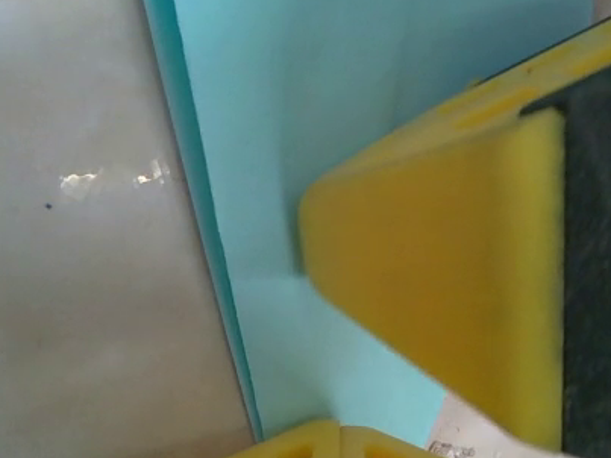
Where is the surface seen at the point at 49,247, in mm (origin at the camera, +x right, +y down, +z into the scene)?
(-30, 2, 73)

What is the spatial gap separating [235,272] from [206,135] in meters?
0.019

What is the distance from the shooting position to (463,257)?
59mm

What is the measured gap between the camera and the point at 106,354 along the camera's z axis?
0.077 metres

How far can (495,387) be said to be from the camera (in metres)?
0.059

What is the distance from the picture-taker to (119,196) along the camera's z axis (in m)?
0.076

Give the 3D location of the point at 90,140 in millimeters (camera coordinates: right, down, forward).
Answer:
(-26, -11, 74)

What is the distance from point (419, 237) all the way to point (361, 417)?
0.149ft

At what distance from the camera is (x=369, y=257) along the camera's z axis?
0.244ft

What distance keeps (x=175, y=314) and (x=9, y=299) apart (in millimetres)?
20

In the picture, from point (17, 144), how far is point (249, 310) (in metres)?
0.037

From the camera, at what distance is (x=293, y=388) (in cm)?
9.1

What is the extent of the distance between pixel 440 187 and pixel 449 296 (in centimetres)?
1.2

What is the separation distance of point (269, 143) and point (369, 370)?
0.134 feet

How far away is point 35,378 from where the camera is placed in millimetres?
73

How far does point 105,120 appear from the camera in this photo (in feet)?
0.246

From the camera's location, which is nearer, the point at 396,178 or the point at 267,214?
the point at 396,178

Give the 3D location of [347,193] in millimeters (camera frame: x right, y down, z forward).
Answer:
(5, -5, 76)

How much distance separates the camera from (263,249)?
87 millimetres

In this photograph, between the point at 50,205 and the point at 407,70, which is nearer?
the point at 50,205

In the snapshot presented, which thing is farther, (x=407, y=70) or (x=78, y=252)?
(x=407, y=70)
